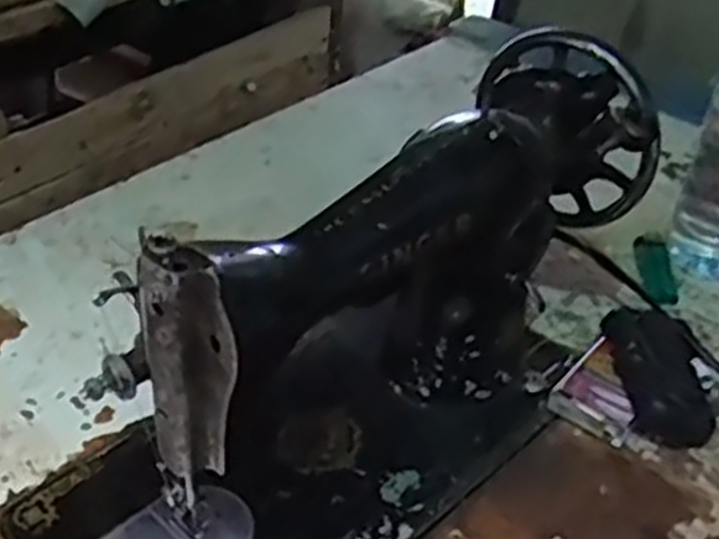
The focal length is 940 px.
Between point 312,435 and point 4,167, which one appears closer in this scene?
point 312,435

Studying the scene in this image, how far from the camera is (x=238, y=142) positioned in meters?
0.884

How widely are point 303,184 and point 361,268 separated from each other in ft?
1.109

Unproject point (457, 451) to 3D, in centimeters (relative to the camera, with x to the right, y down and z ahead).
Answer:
(6.1, 11.6, 60.0)

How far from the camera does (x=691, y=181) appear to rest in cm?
76.4

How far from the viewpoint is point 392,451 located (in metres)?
0.596

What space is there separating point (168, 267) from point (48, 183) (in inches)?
20.36

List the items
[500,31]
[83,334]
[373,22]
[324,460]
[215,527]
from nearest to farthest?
1. [215,527]
2. [324,460]
3. [83,334]
4. [500,31]
5. [373,22]

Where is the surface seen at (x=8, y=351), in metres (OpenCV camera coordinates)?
(-0.247, 0.058, 0.637)

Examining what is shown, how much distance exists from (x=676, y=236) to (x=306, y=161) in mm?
322

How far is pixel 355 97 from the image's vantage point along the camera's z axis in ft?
3.160

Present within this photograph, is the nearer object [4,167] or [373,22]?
[4,167]

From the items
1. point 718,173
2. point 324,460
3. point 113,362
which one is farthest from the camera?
point 718,173

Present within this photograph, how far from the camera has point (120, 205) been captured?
78.7 cm

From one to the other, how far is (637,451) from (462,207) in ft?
0.673

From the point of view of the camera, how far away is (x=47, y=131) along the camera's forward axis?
86.6cm

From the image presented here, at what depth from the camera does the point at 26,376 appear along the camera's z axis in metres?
0.618

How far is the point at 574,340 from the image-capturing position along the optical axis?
2.289 ft

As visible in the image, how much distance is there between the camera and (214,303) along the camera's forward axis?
1.389 feet

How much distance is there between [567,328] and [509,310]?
12.7 cm

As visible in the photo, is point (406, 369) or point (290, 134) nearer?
point (406, 369)

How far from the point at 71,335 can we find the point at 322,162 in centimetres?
31.0

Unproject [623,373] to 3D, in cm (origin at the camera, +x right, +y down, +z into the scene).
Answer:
(17.4, 7.0, 64.1)
